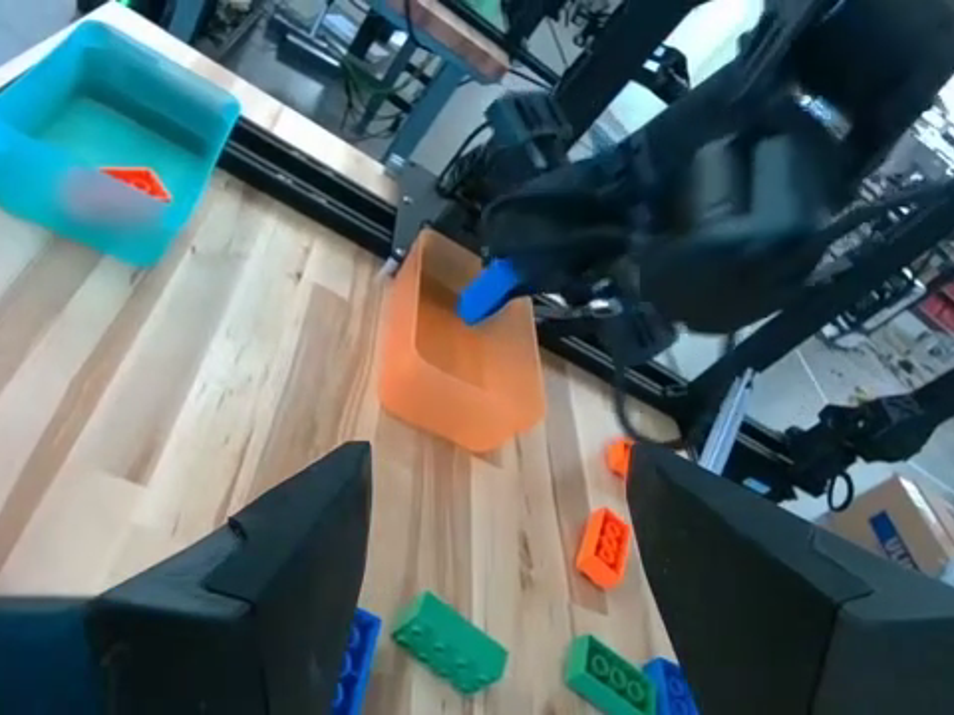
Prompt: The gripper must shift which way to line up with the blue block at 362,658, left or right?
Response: My answer: left.

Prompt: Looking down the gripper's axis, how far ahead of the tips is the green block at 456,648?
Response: About 19.8 cm.

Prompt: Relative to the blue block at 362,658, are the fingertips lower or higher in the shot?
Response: The fingertips are higher in the shot.

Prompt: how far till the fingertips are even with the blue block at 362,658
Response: Around 17.4 cm to go.

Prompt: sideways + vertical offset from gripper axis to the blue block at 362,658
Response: You'd move 6.0 cm to the left and 21.2 cm down.

